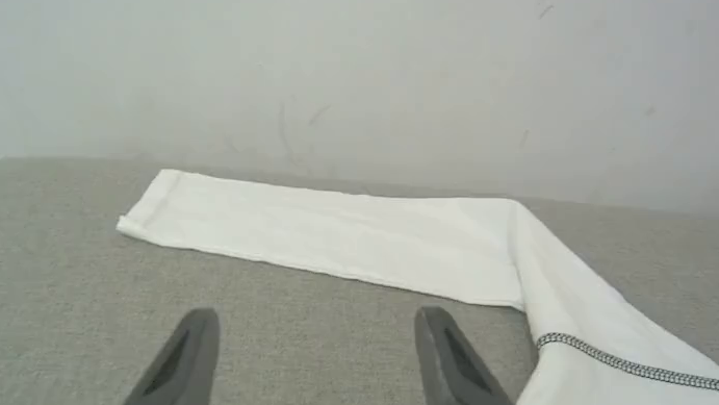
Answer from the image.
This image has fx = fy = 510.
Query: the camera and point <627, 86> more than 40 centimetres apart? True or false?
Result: true
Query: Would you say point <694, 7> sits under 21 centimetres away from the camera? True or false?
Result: false
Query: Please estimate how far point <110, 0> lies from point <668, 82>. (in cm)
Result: 56.0 centimetres
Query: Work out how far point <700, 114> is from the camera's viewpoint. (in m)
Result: 0.578 metres
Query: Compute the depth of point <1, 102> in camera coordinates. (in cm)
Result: 54.2 centimetres
